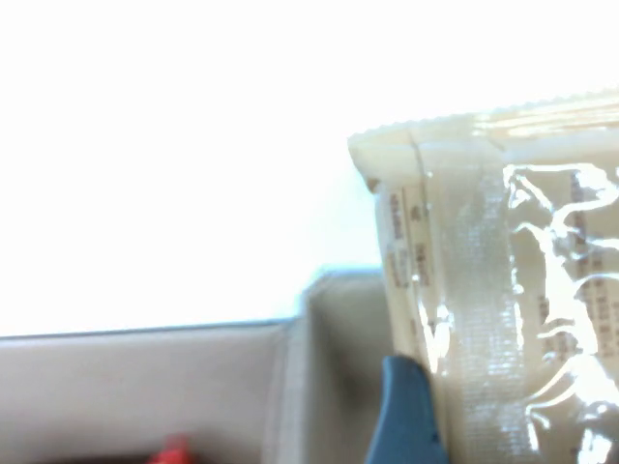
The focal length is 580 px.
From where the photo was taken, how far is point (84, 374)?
292mm

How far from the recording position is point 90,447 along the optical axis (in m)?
0.341

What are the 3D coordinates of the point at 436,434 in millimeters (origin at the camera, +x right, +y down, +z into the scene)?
(19, 27, 85)

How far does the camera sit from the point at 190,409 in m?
0.314

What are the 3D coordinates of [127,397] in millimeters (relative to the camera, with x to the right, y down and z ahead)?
(-94, 80, 308)

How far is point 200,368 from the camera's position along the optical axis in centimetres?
28.9

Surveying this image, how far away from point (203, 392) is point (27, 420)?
102 mm

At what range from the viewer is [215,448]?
1.105 feet

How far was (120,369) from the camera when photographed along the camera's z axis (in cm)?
28.9

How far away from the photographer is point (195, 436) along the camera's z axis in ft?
1.083

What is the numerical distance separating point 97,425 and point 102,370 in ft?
0.180

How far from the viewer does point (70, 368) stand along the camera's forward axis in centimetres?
28.9

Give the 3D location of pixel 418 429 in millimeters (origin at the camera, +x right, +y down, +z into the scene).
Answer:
(16, 27, 86)

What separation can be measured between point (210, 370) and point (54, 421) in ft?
0.334

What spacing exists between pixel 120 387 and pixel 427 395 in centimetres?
23.8

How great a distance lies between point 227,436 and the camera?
12.93 inches
